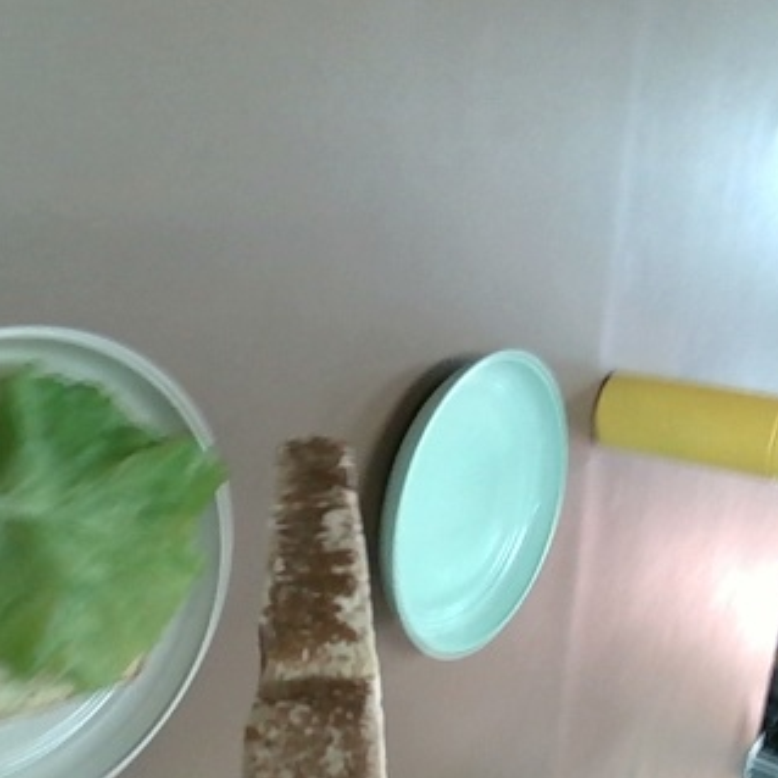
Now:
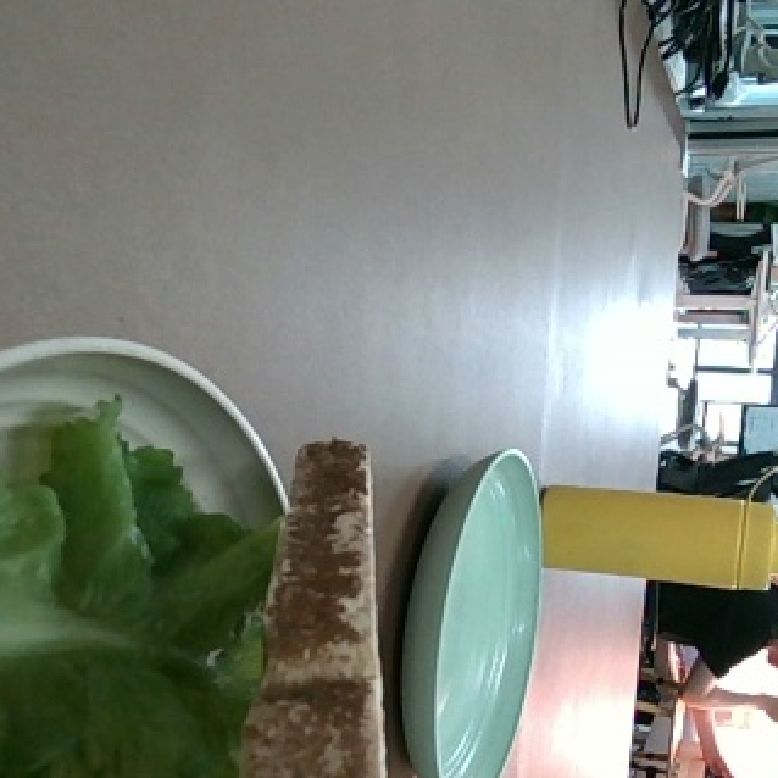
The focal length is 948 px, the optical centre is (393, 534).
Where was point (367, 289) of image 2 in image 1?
[325, 233]
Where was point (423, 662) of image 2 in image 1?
[391, 527]
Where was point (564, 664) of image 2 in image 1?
[652, 532]
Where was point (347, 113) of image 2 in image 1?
[292, 98]
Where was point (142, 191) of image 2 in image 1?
[73, 208]
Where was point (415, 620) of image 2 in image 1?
[390, 494]
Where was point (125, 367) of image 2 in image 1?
[36, 339]
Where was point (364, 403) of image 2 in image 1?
[326, 325]
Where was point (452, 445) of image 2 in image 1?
[452, 347]
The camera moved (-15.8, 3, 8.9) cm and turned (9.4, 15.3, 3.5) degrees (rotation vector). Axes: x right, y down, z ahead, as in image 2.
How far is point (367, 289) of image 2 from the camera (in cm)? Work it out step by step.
Same point in image 1: (325, 233)
Lens distortion: small
Corrected for the turn = (325, 233) rotated by (-9.4, -15.3, -3.5) degrees = (52, 398)
Disparity in x = 52 - 367 = -315 px
Pixels from centre = 52 - 393 = -341 px
Depth = (focal length · move right - pixels from centre · move ahead) / disparity = (948 · (-15.8) - (-341) · 8.9) / (-315) = (-14978.4 - (-3034.9)) / (-315) = -11943.5 / (-315) = 37.9 cm
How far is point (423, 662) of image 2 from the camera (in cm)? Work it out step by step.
Same point in image 1: (391, 527)
Lens distortion: small
Corrected for the turn = (391, 527) rotated by (-9.4, -15.3, -3.5) degrees = (134, 696)
Disparity in x = 134 - 423 = -289 px
Pixels from centre = 134 - 393 = -259 px
Depth = (focal length · move right - pixels from centre · move ahead) / disparity = (948 · (-15.8) - (-259) · 8.9) / (-289) = (-14978.4 - (-2305.1)) / (-289) = -12673.3 / (-289) = 43.9 cm
